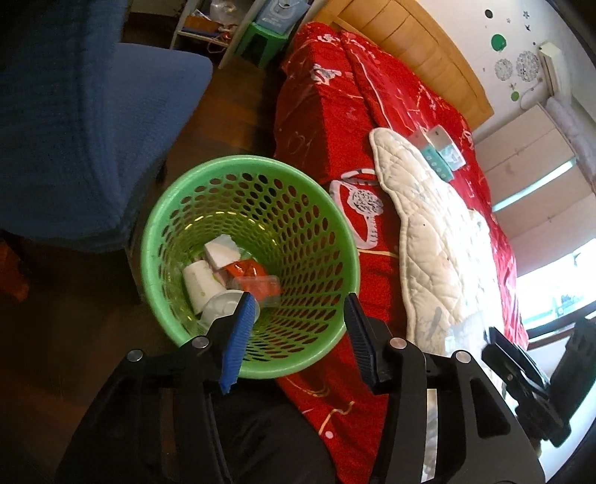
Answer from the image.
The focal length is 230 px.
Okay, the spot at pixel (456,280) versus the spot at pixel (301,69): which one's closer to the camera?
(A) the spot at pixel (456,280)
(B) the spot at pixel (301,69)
A
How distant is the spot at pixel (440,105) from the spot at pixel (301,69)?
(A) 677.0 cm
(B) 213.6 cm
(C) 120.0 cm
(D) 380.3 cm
C
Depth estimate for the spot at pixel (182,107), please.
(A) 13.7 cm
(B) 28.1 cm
B
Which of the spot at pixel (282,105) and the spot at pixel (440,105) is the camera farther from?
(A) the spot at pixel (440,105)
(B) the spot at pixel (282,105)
A
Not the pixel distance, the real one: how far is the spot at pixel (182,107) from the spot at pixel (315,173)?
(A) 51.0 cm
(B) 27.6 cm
B
